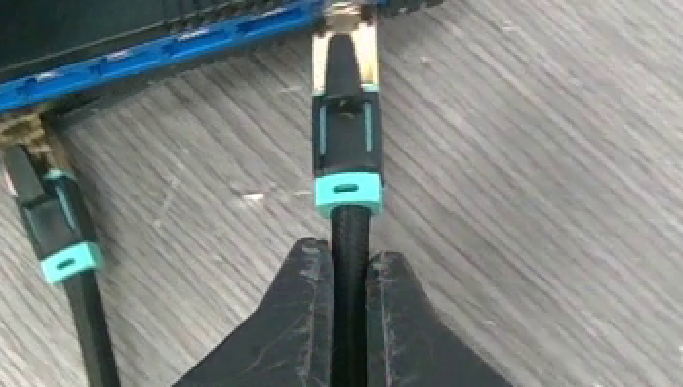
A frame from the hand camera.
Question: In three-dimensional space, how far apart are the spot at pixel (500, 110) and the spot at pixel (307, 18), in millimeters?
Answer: 55 mm

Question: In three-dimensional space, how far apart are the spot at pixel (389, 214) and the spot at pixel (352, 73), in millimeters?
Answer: 52 mm

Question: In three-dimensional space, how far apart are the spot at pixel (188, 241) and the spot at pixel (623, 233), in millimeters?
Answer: 97 mm

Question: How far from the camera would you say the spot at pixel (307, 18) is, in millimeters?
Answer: 158 mm

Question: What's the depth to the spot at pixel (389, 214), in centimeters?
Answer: 18.9 cm

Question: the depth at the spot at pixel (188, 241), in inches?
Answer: 7.6 in

